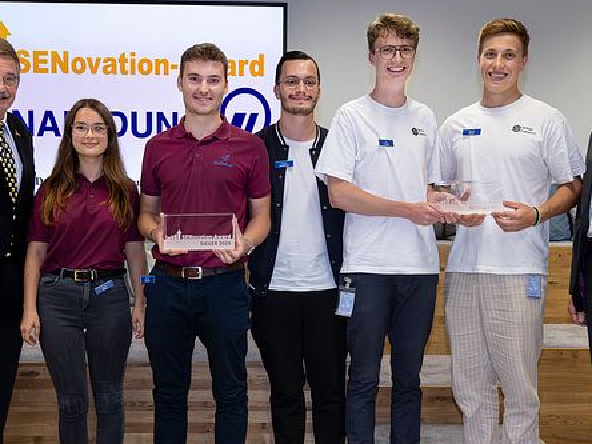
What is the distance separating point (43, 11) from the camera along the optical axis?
5.96 m

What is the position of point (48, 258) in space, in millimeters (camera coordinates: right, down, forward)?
(-864, 126, 2781)

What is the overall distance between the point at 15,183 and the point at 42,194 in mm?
114

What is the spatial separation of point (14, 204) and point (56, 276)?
1.00ft

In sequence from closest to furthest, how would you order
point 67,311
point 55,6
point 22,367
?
point 67,311
point 22,367
point 55,6

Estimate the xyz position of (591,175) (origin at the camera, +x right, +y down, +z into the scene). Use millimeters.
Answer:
(1044, -165, 2817)

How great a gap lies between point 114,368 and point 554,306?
3.10m

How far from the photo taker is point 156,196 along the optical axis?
2.88 m

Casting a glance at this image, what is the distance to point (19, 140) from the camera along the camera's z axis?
2.95 m

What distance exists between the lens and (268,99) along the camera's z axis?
605 cm

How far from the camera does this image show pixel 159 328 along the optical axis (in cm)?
276

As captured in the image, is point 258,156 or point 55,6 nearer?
point 258,156

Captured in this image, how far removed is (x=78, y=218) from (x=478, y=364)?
1534 millimetres

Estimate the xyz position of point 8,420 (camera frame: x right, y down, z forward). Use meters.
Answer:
(-1.20, 0.83, 3.34)

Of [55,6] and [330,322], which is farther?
[55,6]

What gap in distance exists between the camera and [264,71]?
6.02 metres

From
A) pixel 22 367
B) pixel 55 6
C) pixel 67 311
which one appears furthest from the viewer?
pixel 55 6

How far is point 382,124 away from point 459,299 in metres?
0.71

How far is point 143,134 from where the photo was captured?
598 centimetres

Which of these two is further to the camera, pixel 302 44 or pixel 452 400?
pixel 302 44

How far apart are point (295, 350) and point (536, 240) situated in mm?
955

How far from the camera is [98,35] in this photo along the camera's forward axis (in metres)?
5.98

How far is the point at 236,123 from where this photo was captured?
6.04 meters
